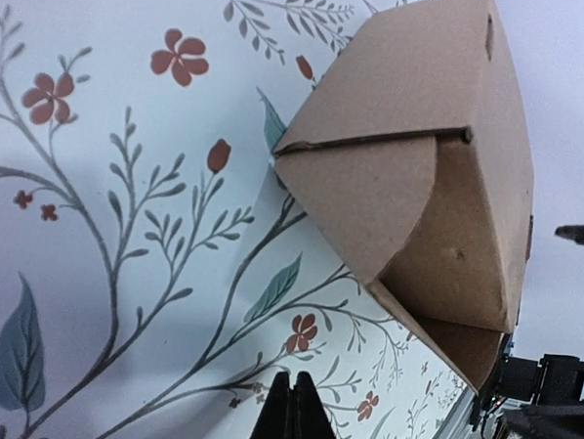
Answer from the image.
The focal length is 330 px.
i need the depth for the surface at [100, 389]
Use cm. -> approx. 6.5 cm
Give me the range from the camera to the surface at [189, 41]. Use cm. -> approx. 7.9 cm
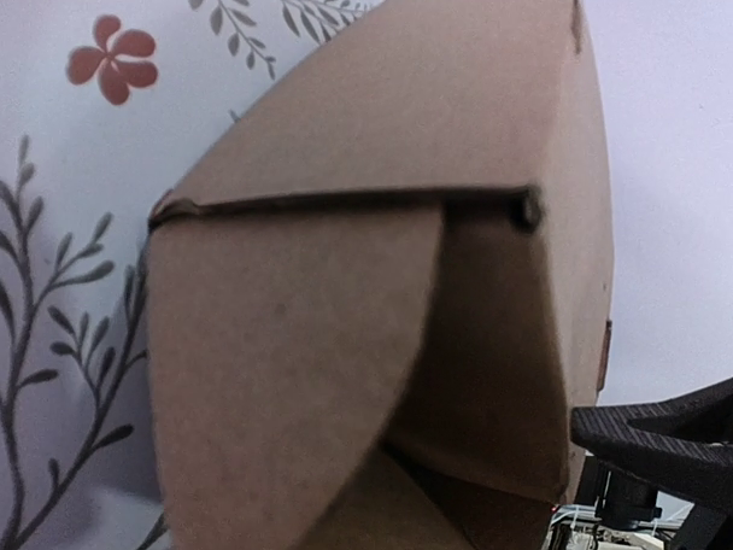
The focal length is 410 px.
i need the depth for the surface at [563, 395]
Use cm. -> approx. 6.0 cm
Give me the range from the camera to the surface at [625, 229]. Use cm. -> approx. 51.5 cm
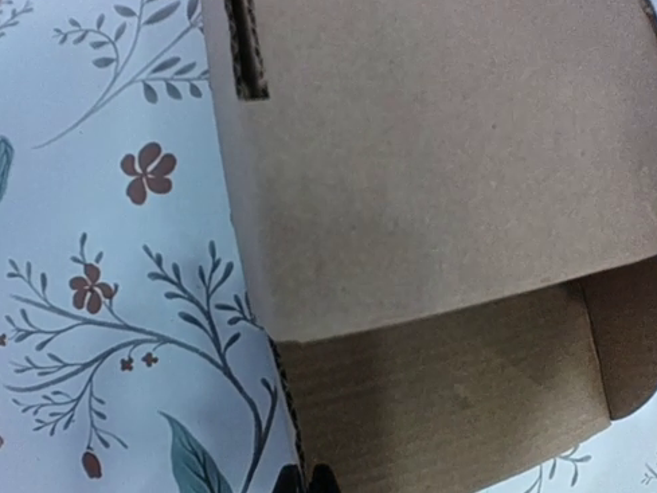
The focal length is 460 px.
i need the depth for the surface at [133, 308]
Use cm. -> approx. 11.4 cm
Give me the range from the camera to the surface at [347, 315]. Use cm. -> approx. 6.3 cm
